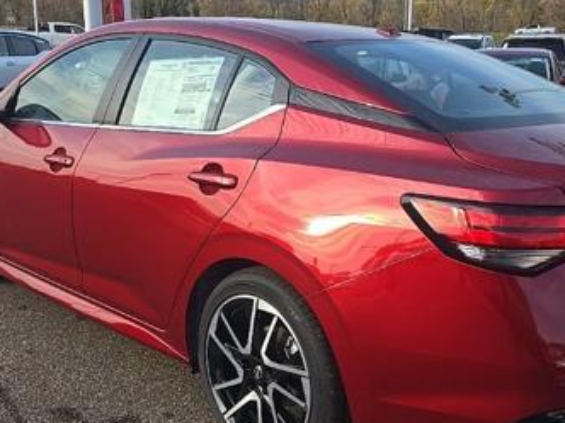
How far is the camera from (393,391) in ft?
7.65

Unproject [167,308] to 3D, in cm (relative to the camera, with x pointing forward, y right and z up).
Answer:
(311, -46, -39)

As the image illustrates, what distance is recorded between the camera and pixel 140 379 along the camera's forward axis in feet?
11.6

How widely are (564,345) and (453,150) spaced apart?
656 mm

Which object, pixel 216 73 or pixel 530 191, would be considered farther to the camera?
pixel 216 73

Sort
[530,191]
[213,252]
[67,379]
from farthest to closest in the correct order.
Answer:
1. [67,379]
2. [213,252]
3. [530,191]

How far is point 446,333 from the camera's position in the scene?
219 cm

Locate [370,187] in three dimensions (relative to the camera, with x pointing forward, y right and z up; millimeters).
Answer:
(2330, 268, 73)

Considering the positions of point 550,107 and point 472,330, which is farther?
point 550,107

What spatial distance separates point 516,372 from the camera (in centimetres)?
211

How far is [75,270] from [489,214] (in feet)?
7.13

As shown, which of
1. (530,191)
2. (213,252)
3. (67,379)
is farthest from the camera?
(67,379)

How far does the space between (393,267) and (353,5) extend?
6086 centimetres

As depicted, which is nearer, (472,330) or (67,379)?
(472,330)

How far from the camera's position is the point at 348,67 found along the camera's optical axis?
2.79m

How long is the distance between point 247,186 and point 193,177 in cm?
31

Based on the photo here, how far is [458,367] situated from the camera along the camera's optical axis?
7.19 ft

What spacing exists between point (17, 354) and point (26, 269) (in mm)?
459

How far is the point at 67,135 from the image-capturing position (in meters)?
3.65

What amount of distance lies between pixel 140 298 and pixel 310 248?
1.08m

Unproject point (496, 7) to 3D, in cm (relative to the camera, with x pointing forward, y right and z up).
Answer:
(6573, 1851, 1768)

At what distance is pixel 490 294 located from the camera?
2096 millimetres

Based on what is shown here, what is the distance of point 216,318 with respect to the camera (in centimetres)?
287
